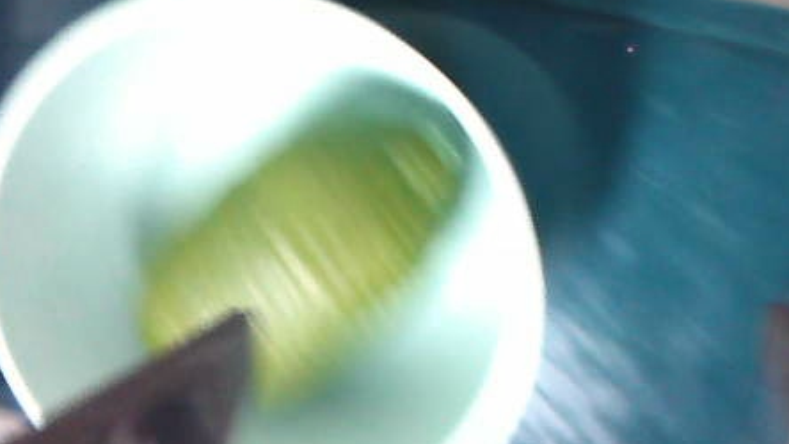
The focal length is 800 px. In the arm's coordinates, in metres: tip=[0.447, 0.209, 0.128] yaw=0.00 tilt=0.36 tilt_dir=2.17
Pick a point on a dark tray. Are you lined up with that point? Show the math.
Dark tray: at (697, 137)
Where the gripper would land: (581, 231)
Offset right in the image ≈ 0.028 m
Offset up in the image ≈ 0.025 m
Image right, in the arm's axes = (cos(yaw), sin(yaw)) = (cos(0.00), sin(0.00)) = (1.000, 0.000)
Image up, in the arm's axes = (-sin(yaw), cos(yaw)) = (0.000, 1.000)
Move = offset right × image right + offset up × image up = 0.028 × (1.000, 0.000) + 0.025 × (0.000, 1.000) = (0.028, 0.025) m
New position = tip + move = (0.447, 0.209) + (0.028, 0.025) = (0.475, 0.234) m
Length of the move = √(0.028² + 0.025²) = 0.038 m
Lined up (within 0.02 m)? 0.038 ≥ 0.02, so no
